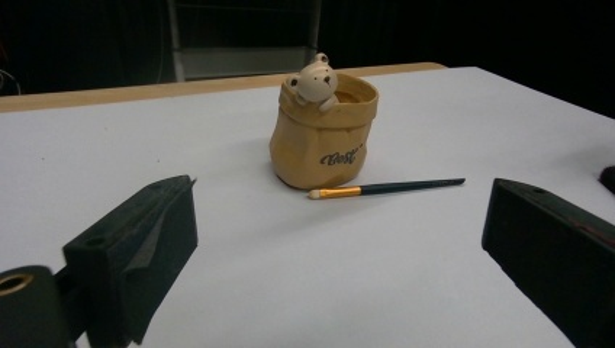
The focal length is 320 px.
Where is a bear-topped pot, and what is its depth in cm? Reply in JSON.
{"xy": [319, 138], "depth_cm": 23.2}
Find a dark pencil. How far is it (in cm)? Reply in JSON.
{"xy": [376, 189], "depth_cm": 26.6}
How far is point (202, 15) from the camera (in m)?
1.50
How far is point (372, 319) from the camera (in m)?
0.17
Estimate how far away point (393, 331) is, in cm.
17.0
